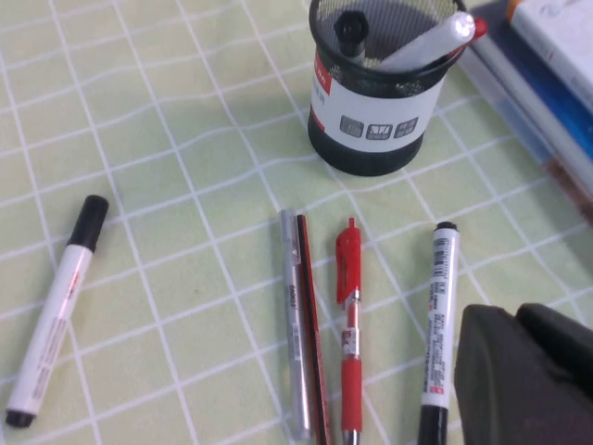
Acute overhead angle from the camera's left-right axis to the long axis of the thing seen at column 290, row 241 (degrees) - 86 degrees
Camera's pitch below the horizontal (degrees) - 61 degrees
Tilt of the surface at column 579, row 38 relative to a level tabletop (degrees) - 4 degrees
